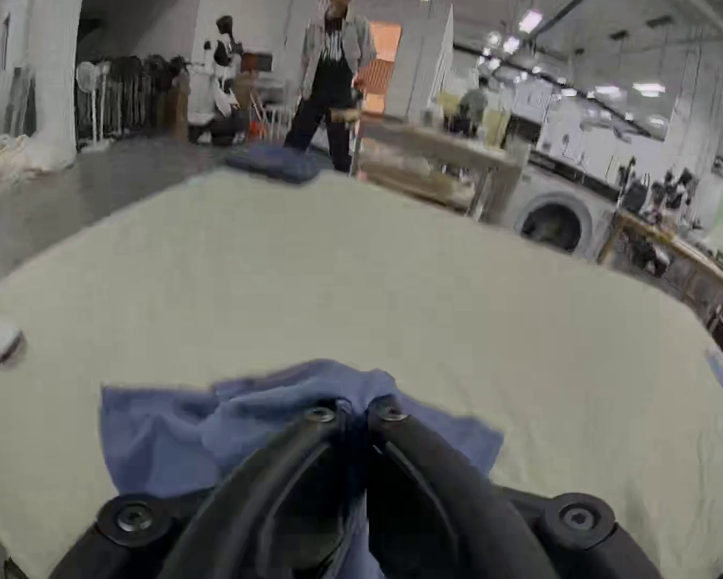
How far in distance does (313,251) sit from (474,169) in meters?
1.307

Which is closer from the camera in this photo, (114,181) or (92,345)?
(92,345)

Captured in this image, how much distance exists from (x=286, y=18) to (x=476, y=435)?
671.5 cm

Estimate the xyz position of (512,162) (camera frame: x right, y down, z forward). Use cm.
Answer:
(76.3, -62.0, 132.3)

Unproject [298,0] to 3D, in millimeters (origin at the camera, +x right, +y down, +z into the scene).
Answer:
(-1153, -5399, 3900)

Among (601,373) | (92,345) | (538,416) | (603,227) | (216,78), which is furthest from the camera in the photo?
(216,78)

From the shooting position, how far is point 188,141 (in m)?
3.098

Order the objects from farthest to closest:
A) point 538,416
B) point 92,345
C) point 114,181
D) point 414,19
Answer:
1. point 414,19
2. point 114,181
3. point 538,416
4. point 92,345

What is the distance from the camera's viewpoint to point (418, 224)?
2.633ft

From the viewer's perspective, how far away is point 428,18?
4232mm

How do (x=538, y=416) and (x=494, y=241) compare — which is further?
(x=494, y=241)

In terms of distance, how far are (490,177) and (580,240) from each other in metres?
0.626

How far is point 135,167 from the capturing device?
2.293 metres

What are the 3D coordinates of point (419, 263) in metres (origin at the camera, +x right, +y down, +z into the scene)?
(0.120, -0.053, 0.624)

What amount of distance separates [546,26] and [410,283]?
791.3 cm

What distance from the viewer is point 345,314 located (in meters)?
0.446

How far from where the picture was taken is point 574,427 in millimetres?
357

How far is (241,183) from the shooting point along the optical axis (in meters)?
0.729

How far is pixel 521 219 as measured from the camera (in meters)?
1.417

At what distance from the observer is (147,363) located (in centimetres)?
28.6

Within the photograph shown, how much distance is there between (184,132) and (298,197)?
4.109m

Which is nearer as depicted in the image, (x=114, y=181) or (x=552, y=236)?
(x=552, y=236)

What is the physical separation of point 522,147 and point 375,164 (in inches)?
35.97
